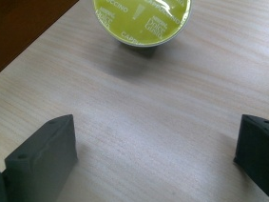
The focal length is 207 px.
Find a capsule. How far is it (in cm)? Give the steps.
Position in the image: (140, 18)
Edge pixels: (101, 23), (185, 23)
Size in pixels = 185 − 101 = 84 px
Real size ≈ 4.3 cm
Depth = focal length × real size / size in pixels = 207 × 4.3 / 84 = 10.6 cm
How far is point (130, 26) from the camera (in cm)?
10.5
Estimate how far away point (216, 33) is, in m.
0.143
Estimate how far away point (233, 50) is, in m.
0.135
